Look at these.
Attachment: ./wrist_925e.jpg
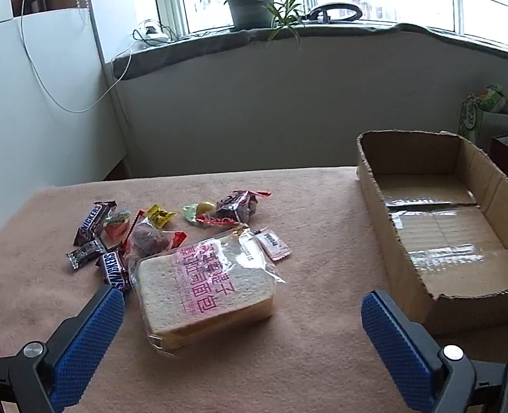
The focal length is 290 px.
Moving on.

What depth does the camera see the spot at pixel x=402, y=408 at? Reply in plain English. I'd estimate 14.1 cm.
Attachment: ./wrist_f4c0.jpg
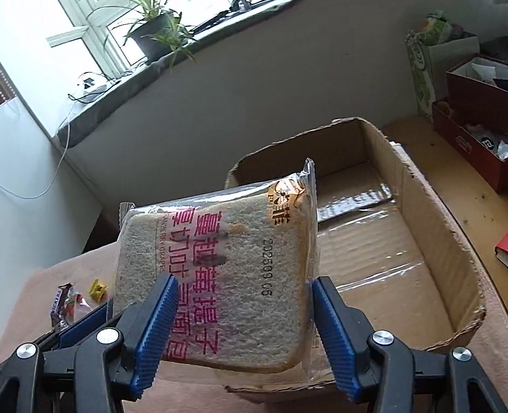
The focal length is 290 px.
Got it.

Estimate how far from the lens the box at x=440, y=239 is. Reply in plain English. Roughly 17.7 cm.
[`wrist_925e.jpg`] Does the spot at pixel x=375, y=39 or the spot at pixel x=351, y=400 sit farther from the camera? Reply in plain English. The spot at pixel x=375, y=39, it's more distant.
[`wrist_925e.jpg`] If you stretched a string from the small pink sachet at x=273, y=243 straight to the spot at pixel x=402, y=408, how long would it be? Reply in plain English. Approximately 19.8 cm.
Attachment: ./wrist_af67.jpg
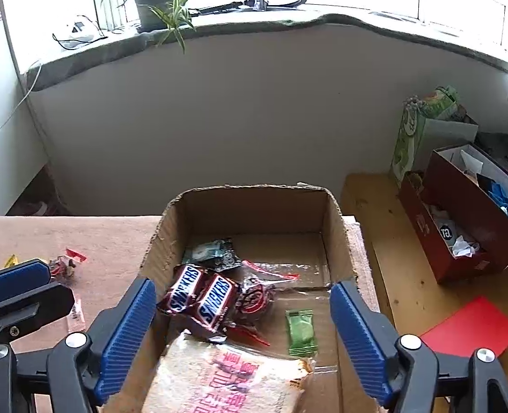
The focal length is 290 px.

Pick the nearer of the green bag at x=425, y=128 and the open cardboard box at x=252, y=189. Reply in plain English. The open cardboard box, by the look of it.
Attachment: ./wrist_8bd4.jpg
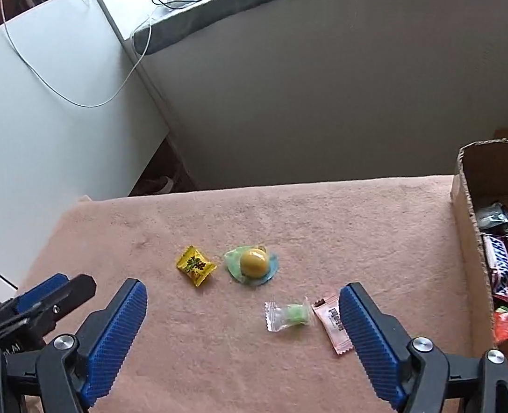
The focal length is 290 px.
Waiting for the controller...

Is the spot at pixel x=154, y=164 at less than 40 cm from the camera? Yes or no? no
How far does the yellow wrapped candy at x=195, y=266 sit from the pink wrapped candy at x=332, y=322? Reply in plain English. 14.3 cm or so.
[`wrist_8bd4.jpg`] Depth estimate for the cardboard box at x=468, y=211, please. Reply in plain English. Its depth is about 16.8 cm.
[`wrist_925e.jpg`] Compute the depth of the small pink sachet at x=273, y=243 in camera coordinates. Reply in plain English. About 29.1 cm.
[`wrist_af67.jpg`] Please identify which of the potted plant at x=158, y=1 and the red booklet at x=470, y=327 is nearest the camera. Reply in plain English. The red booklet sits closer.
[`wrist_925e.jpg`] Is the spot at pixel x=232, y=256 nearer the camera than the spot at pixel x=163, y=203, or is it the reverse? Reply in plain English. The spot at pixel x=232, y=256, by the look of it.
